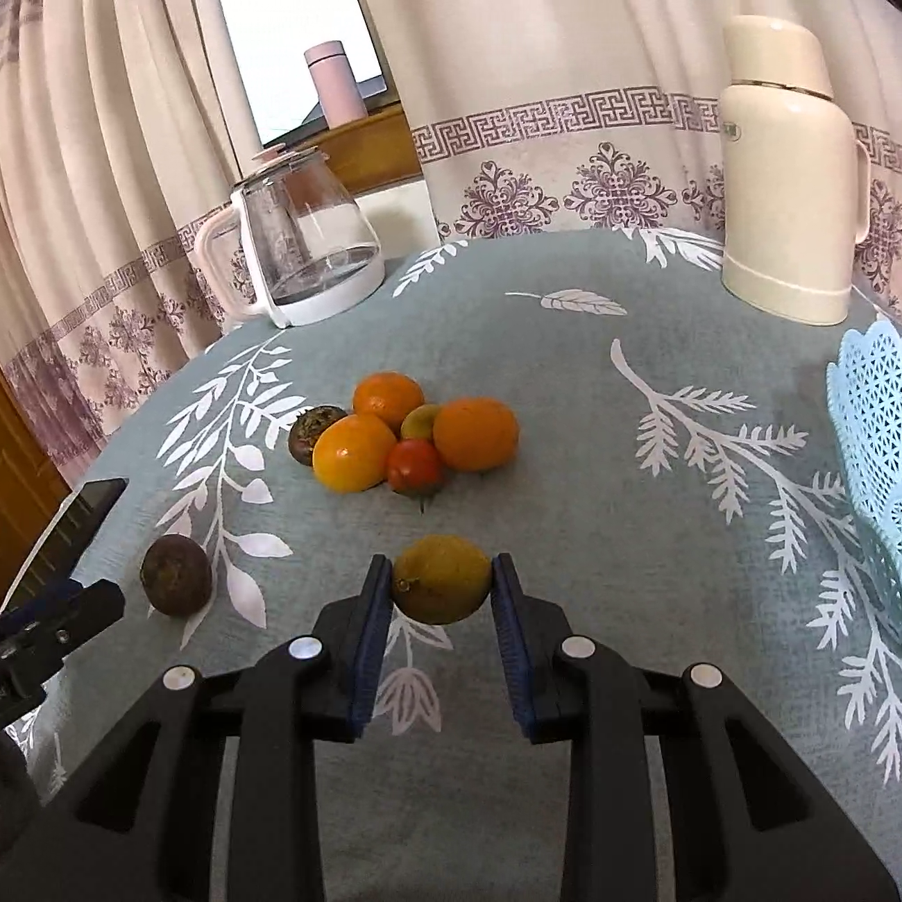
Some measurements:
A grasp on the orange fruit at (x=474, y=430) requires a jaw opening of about 3.9 centimetres.
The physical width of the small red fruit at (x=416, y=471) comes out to 2.7 centimetres.
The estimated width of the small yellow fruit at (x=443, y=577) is 2.7 centimetres.
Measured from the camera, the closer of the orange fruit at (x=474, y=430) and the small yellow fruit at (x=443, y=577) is the small yellow fruit.
